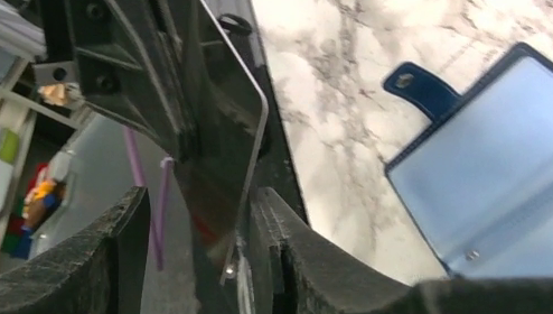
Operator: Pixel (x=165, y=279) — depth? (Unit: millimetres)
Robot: 445
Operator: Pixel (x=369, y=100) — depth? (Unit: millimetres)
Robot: 347
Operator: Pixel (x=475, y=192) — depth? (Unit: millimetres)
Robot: 252
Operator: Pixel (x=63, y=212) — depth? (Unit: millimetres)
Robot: 760
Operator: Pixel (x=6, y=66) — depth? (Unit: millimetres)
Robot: 2476
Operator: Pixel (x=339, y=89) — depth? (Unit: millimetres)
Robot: 376
